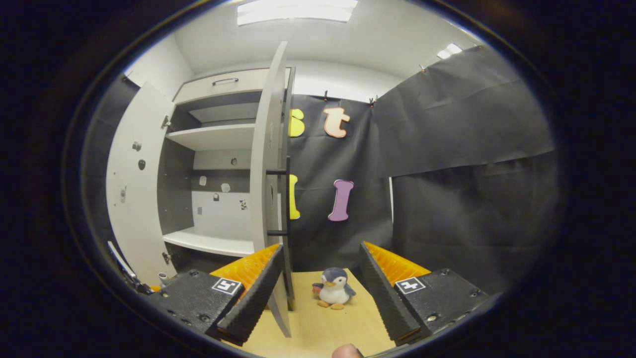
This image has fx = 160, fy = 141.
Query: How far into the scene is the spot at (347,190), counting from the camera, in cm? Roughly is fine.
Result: Approximately 110 centimeters
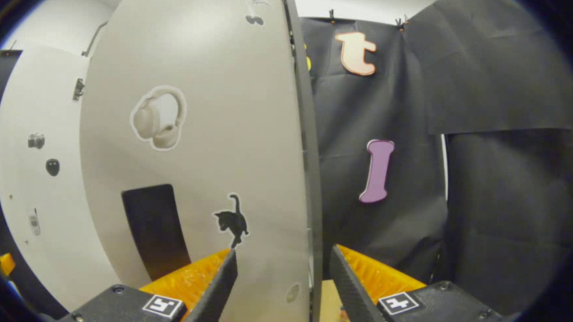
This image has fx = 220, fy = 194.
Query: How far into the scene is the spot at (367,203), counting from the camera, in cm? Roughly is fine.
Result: Approximately 92 centimeters
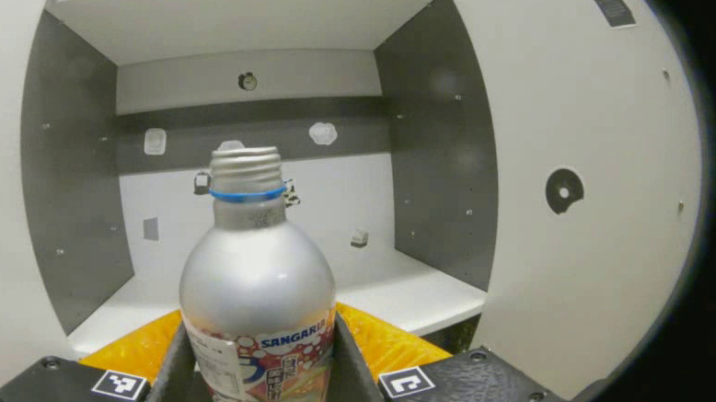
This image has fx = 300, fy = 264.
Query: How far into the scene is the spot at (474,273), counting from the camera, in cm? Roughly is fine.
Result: Approximately 34 centimeters
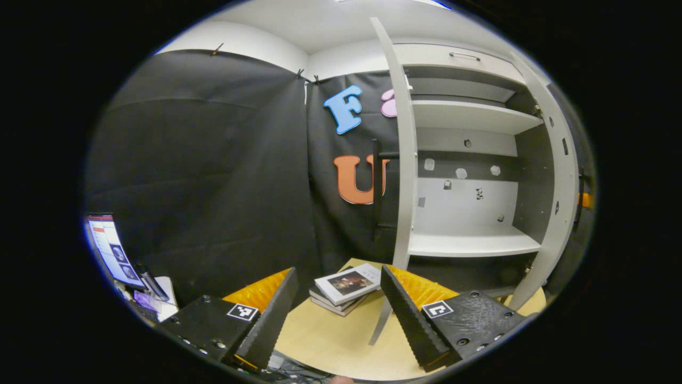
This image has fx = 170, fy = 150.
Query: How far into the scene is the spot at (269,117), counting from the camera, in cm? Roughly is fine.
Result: Approximately 76 centimeters
